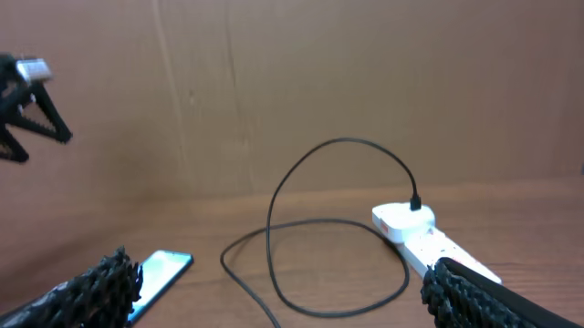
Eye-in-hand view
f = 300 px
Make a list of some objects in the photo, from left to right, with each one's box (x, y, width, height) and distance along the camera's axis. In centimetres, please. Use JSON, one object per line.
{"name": "smartphone", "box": [128, 250, 65, 75], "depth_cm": 43.3}
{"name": "white power strip", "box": [372, 203, 130, 81], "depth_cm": 38.9}

